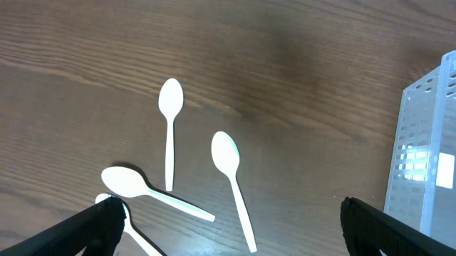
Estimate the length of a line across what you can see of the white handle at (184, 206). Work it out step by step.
Real size: about 10.2 cm
Edges: (148, 190), (214, 219)
Apparent size = sqrt((214 - 148)^2 + (219 - 190)^2) = 72 px
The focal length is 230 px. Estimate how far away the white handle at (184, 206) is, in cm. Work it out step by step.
Depth = focal length * real size / apparent size = 230 * 10.2 / 72 = 32.6 cm
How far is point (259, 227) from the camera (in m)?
0.312
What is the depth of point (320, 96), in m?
0.341
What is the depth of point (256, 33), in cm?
36.6
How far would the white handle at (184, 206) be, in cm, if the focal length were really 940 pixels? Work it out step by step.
Depth = focal length * real size / apparent size = 940 * 10.2 / 72 = 133.2 cm
